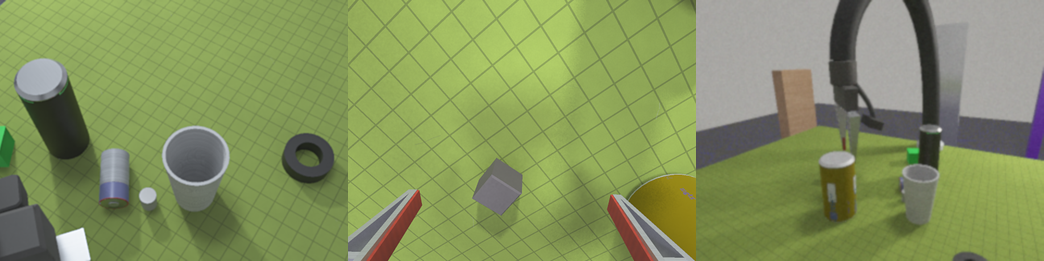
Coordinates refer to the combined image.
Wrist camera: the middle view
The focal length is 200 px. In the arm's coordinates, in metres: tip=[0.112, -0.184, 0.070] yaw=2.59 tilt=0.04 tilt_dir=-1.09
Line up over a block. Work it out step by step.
Block: pixel (498, 187)
Spot straight below the gripper: (520, 138)
Gap right in the picture ≈ -0.013 m
Gap up in the picture ≈ -0.025 m
Picture right, in the arm's axes = (cos(yaw), sin(yaw)) = (cos(2.59), sin(2.59)) = (-0.852, 0.524)
Picture up, in the arm's axes = (-sin(yaw), cos(yaw)) = (-0.524, -0.852)
Move = gap right × picture right + gap up × picture up = -0.013 × (-0.852, 0.524) + (-0.025) × (-0.524, -0.852) = (0.024, 0.014) m
Goal = tip + move = (0.112, -0.184) + (0.024, 0.014) = (0.136, -0.170) m
Length of the move = √(0.024² + 0.014²) = 0.028 m
Already lined up (within 0.02 m)? 0.028 ≥ 0.02, so no
